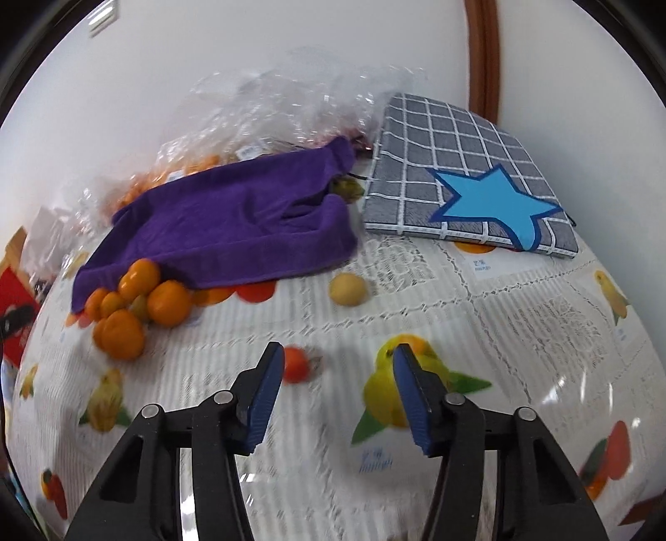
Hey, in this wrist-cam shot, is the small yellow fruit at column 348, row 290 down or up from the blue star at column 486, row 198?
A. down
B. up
A. down

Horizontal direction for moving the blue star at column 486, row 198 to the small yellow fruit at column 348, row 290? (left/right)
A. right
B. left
B. left

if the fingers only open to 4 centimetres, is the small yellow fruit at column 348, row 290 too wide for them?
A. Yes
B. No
B. No

